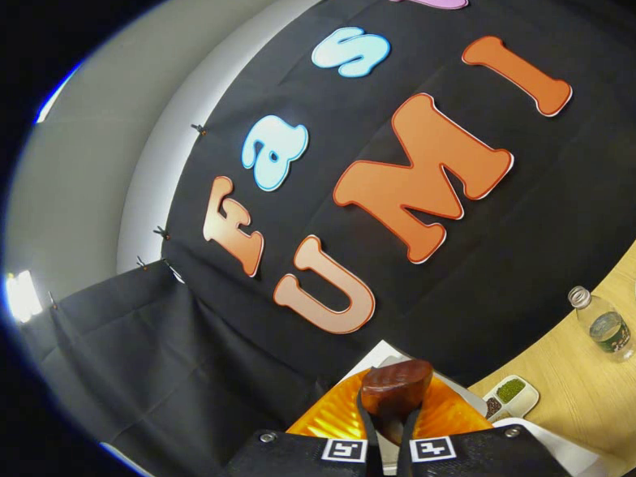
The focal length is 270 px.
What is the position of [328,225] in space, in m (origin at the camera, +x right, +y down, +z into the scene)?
(0.028, -0.040, 0.690)

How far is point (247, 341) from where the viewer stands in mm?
935

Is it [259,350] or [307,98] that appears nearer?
[307,98]

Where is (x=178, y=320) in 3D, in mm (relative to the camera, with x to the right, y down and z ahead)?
(-578, 345, 881)

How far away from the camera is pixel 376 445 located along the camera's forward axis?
59 mm

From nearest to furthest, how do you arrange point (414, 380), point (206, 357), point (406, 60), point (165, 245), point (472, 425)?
point (472, 425), point (414, 380), point (406, 60), point (206, 357), point (165, 245)

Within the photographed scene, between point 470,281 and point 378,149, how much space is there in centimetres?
43.4

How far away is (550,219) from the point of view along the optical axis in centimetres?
41.7

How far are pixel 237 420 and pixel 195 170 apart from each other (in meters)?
1.004

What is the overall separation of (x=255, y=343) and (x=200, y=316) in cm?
25.7

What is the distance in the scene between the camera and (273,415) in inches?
26.52

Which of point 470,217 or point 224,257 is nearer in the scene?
point 470,217

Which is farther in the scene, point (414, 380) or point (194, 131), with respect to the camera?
point (194, 131)

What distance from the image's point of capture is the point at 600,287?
31.9cm

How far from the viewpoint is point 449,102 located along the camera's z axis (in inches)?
18.62

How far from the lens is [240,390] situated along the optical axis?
725mm

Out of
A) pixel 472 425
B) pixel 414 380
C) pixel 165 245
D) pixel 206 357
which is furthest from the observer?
pixel 165 245

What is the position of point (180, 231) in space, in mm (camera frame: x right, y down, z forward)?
(-620, -42, 1041)

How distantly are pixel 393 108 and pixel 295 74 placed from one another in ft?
1.158

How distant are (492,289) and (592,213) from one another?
1.156 feet

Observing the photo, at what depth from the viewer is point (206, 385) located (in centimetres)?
68.6

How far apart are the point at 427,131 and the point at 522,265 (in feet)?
1.424

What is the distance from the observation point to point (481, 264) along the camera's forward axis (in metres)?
0.525
